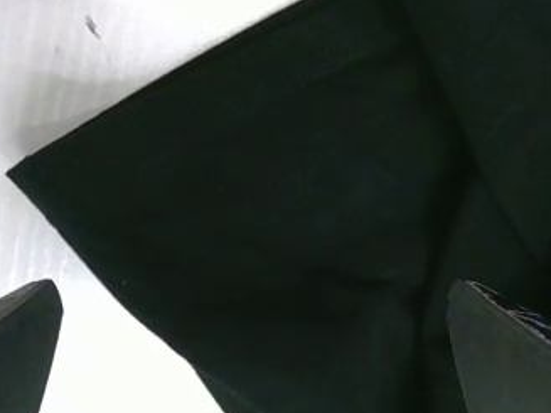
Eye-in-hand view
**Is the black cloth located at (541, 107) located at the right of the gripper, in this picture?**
Yep.

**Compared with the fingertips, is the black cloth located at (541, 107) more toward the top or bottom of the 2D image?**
Top.

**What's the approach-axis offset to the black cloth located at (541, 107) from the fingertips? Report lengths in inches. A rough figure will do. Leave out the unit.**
4

